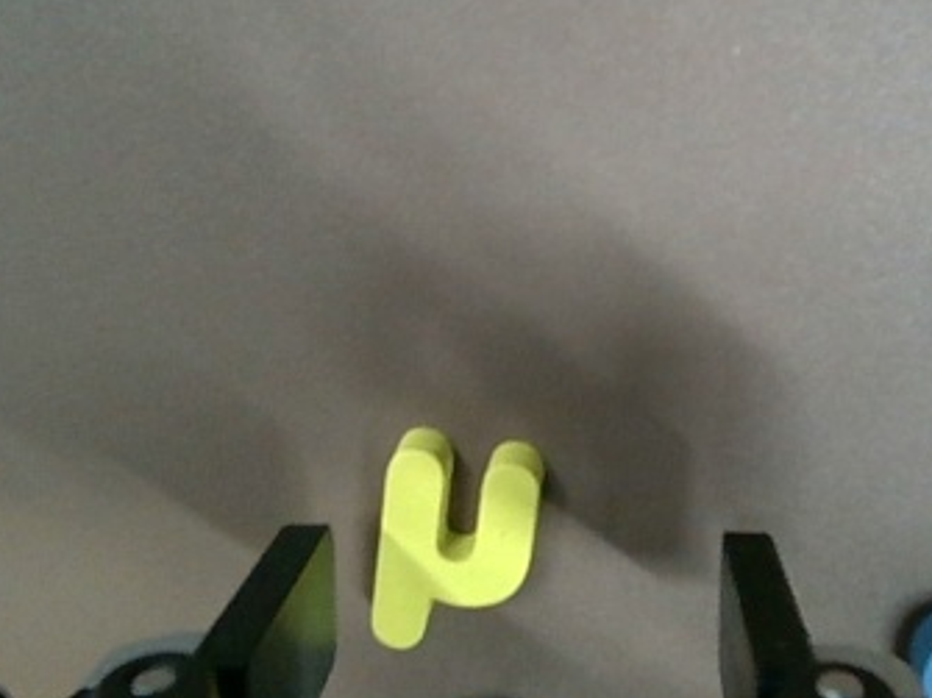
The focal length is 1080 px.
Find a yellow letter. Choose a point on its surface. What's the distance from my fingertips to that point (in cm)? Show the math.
Where the fingertips would meet: pixel (525, 614), depth ≈ 16.4 cm
Yellow letter: pixel (427, 568), depth ≈ 16.3 cm
Forward = object depth − fingertip depth = 16.3 − 16.4 = -0.1 cm
Right of the fingertips ≈ -1.5 cm
Down from the fingertips ≈ -0.7 cm
Straight-line distance = √(forward² + right² + down²) = √((-0.1)² + (-1.5)² + (-0.7)²) = 1.7 cm
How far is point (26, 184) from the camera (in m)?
0.160
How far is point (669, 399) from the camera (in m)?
0.163
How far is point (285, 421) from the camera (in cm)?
16.7
